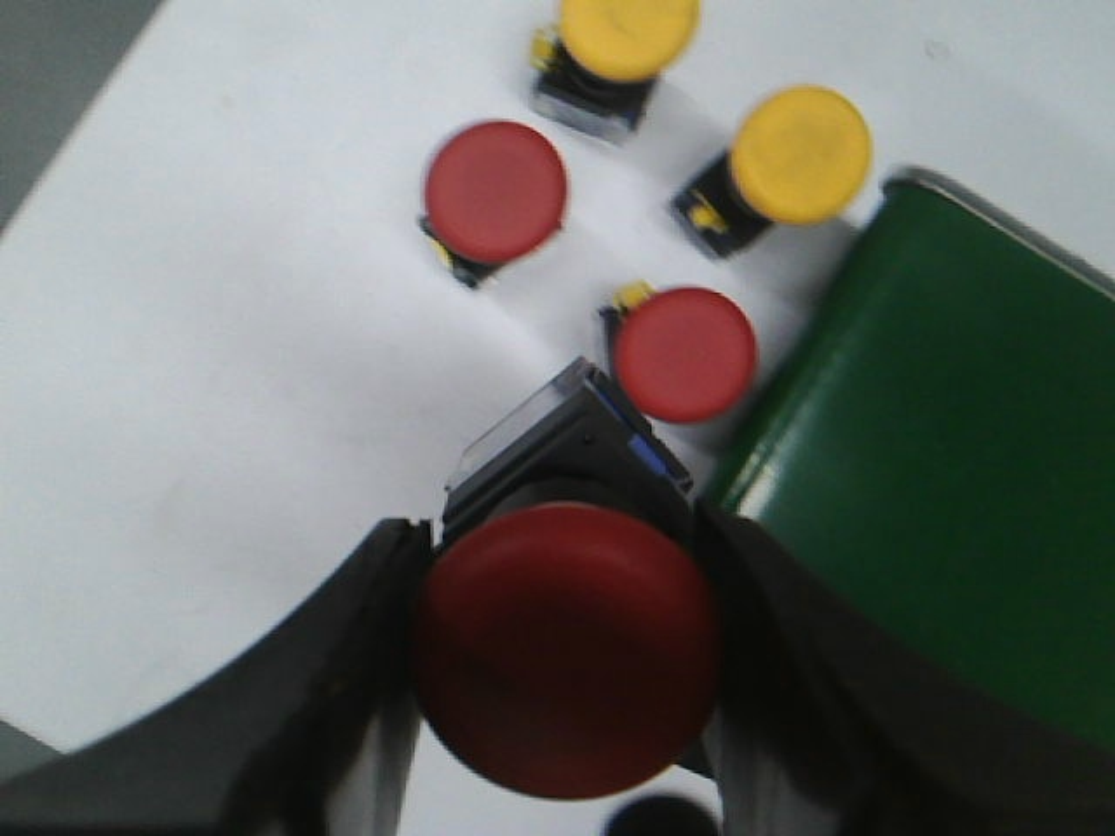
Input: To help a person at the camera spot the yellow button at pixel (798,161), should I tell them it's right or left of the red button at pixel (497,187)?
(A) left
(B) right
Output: (B) right
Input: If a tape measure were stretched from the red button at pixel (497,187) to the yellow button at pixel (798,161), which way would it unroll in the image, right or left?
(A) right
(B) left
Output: (A) right
